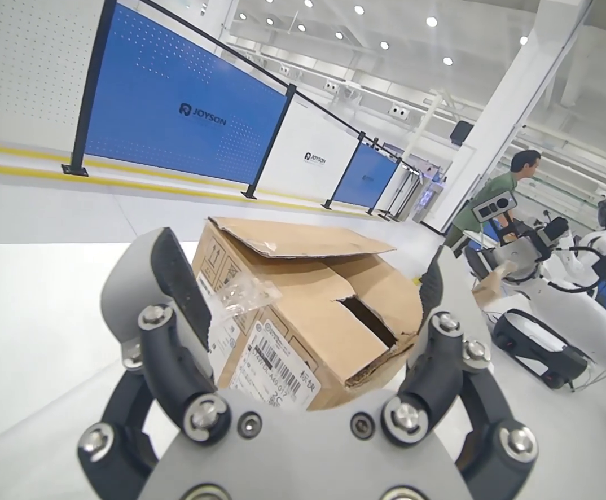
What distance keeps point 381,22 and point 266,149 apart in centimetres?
788.0

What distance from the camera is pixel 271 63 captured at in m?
8.18

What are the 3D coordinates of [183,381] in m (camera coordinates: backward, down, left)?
(-0.069, 0.034, 0.031)

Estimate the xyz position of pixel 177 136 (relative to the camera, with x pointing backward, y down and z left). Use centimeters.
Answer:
(-201.1, -87.0, 96.5)

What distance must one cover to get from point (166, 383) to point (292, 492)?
38 millimetres

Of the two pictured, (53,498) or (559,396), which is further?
(559,396)

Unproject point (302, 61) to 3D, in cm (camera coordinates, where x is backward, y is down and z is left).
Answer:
(-816.3, -601.6, 3.6)

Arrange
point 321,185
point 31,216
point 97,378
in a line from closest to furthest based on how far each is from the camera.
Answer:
point 97,378 → point 31,216 → point 321,185

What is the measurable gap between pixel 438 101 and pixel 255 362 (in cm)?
893.1

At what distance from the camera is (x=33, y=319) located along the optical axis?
29.2 centimetres

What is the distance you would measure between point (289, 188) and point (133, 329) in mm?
3153

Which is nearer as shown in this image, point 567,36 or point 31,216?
point 31,216

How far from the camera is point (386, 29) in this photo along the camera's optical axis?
24.278ft

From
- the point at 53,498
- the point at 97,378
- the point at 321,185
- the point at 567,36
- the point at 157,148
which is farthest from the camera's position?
the point at 567,36

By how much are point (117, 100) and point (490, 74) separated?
28.825 ft

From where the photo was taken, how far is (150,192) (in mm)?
1968

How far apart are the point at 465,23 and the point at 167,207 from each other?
28.352 ft

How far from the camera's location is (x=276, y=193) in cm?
306.3

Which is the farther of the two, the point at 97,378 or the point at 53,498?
the point at 97,378

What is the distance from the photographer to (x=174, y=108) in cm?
188.0

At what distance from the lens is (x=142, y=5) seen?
1503 mm

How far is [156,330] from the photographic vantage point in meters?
0.07

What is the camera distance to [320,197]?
11.802 ft
